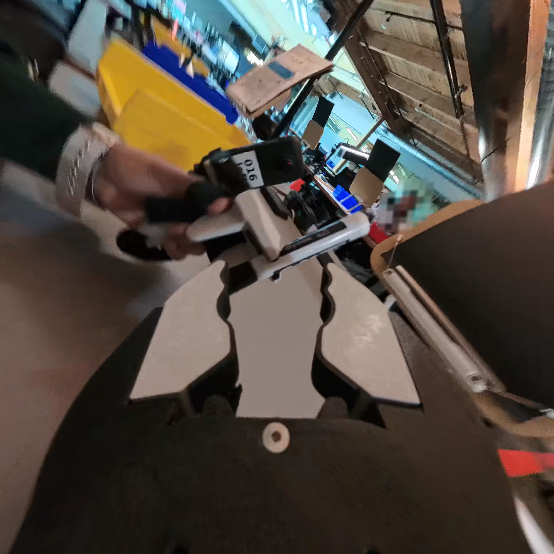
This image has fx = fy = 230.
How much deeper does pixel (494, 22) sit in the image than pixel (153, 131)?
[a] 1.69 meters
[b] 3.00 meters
a
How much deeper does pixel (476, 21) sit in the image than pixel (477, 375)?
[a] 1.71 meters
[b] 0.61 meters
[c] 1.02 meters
a
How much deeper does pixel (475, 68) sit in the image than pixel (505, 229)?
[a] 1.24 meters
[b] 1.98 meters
b
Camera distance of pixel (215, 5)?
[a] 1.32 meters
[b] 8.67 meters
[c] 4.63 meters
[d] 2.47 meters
c
